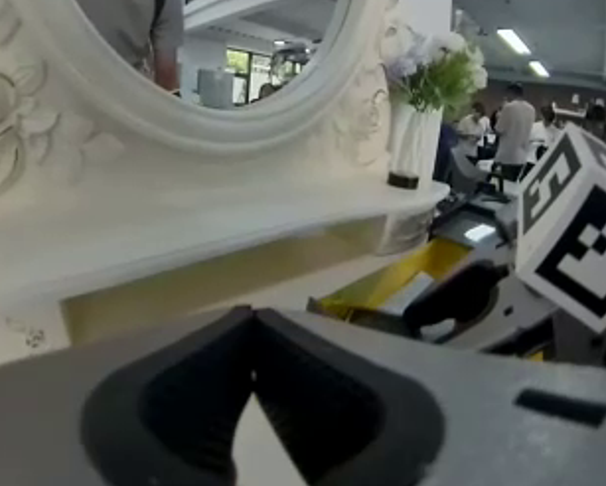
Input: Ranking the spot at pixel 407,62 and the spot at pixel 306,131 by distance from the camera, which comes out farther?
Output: spot at pixel 407,62
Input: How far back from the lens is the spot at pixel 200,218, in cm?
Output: 27
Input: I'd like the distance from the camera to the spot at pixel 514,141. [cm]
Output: 293
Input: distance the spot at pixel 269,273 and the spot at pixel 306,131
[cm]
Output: 19
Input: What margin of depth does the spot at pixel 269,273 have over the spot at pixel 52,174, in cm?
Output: 16
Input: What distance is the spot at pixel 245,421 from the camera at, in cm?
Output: 20
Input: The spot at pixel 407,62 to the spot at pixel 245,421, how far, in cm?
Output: 55
